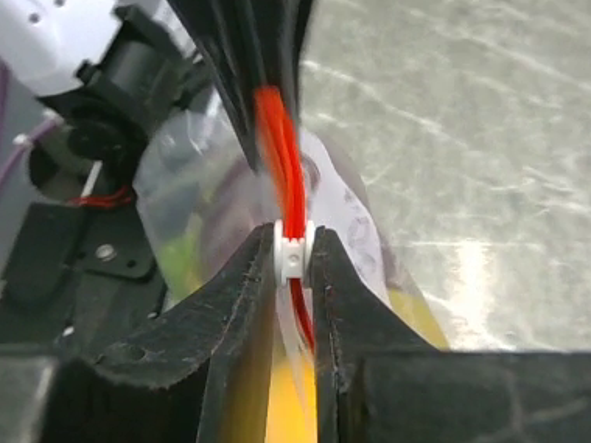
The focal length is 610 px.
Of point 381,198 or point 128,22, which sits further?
point 381,198

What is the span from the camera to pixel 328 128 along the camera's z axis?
0.508 metres

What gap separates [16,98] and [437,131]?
0.373 metres

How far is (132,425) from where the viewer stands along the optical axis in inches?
1.64

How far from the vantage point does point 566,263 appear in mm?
443

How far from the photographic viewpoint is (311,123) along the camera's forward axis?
51.2 centimetres

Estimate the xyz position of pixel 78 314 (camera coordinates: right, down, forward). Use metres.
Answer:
(-0.157, 0.067, 0.457)

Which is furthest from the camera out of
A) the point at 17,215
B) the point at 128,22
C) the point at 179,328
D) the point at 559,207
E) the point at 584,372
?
the point at 17,215

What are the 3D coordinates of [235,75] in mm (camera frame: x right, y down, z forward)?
(-13, -32, 132)

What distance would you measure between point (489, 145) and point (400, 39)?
0.131 metres

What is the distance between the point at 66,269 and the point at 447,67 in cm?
35.4

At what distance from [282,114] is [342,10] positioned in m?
0.459

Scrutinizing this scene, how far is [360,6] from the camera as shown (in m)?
0.561

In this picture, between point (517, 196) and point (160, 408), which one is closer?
point (160, 408)

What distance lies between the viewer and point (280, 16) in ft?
0.398

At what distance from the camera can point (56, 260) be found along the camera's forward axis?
470mm

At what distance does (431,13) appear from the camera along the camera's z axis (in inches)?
21.65

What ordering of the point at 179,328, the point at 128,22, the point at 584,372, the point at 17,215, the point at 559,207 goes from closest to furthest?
the point at 584,372 < the point at 179,328 < the point at 128,22 < the point at 559,207 < the point at 17,215

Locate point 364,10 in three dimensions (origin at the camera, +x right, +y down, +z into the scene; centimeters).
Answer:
(6.5, -19.9, 55.8)

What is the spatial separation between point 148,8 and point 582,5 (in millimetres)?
410

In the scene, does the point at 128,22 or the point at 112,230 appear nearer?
the point at 128,22

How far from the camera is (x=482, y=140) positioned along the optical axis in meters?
0.490

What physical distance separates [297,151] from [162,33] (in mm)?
290
